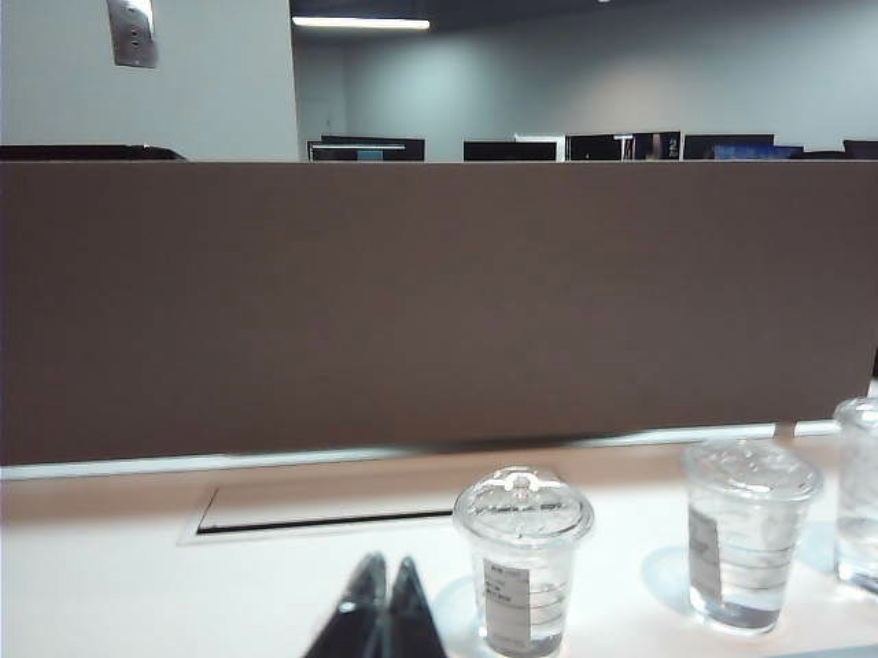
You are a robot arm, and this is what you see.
How far away along the pointing direction is the coffee cup located at x=521, y=562 from the gripper fingertips?
Answer:
Approximately 21.7 centimetres.
which way to nudge the arm for the coffee cup located at x=521, y=562, left or right
Answer:
Right.
